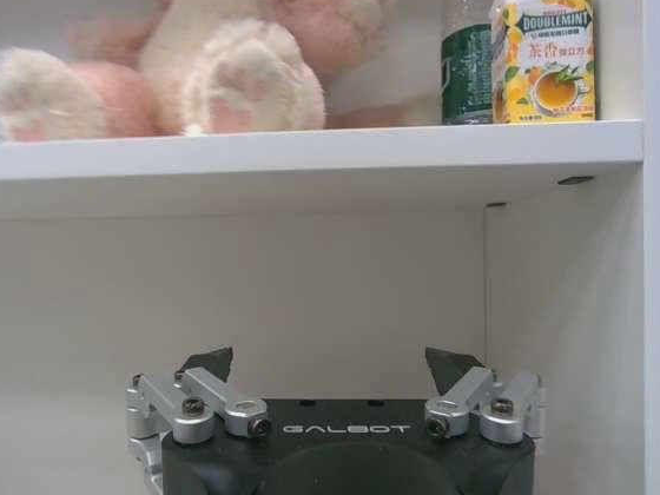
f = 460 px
Out of the yellow tin at (546, 50) and the spot at (195, 231), which one is the farther away? Answer in JSON. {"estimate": "spot at (195, 231)"}
How far off is the spot at (232, 259) from whoever took this picture? I need it in metres. Answer in JSON. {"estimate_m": 0.449}
the depth at the spot at (555, 277)? I need it in metres. Answer in JSON. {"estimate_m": 0.289}
